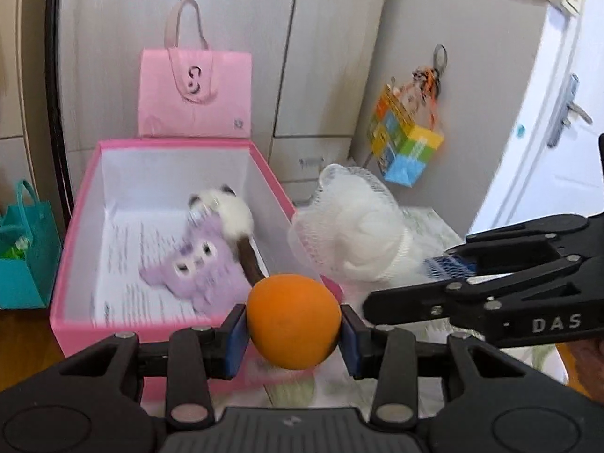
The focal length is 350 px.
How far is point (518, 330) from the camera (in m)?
0.11
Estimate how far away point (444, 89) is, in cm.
88.0
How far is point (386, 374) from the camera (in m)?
0.07
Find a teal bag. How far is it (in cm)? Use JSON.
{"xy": [18, 261], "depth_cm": 69.3}
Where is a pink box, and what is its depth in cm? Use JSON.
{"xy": [138, 183], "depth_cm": 42.7}
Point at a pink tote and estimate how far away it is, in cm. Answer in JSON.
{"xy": [192, 92], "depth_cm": 87.2}
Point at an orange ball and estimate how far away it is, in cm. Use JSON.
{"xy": [294, 317], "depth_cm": 12.8}
